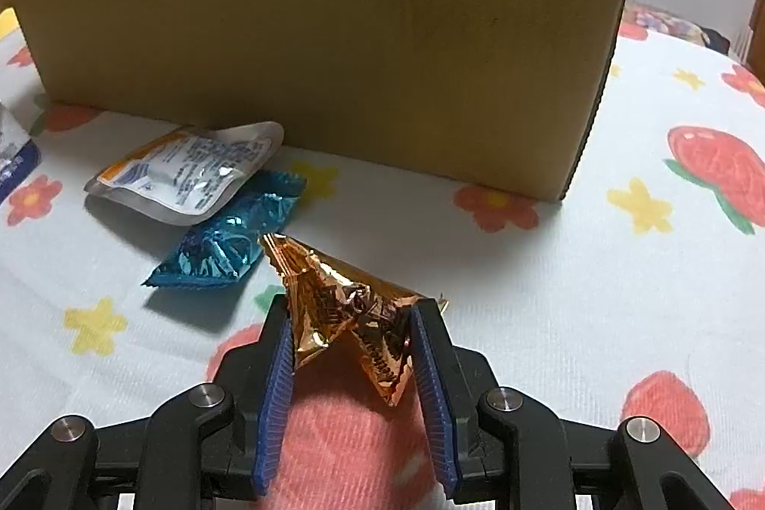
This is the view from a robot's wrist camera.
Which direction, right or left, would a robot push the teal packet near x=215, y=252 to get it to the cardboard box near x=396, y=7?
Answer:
Right.
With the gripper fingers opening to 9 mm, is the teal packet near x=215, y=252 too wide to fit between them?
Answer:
Yes.
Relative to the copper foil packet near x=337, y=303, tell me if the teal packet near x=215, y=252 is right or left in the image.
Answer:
Left.
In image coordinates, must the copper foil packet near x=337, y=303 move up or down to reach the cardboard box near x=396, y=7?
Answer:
Up.
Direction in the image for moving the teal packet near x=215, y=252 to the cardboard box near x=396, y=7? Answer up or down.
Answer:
Up.
